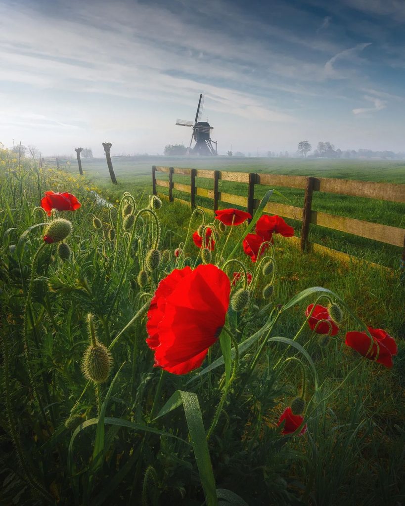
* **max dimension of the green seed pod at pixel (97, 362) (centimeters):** 2.8
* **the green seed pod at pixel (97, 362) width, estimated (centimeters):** 1.9
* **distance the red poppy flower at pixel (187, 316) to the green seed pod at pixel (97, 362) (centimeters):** 7.2
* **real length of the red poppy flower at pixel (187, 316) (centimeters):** 7.3
